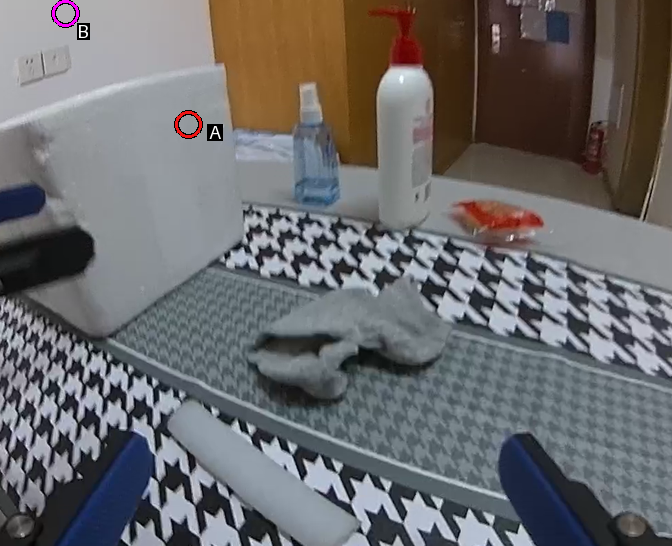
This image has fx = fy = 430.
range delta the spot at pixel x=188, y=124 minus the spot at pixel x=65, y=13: -0.619 meters
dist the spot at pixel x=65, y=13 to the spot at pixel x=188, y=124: 1.170 meters
